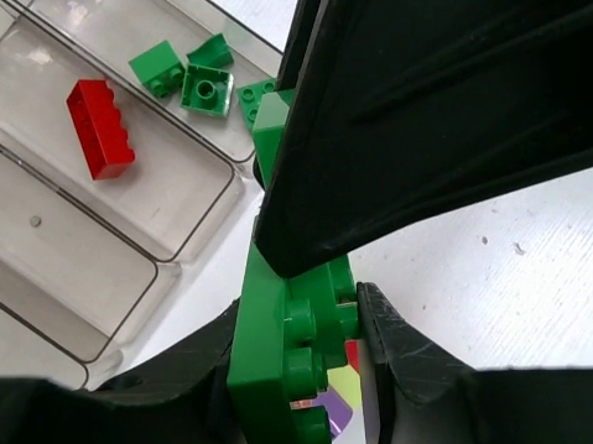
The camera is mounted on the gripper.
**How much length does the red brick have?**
about 2.8 inches

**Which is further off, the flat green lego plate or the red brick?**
the red brick

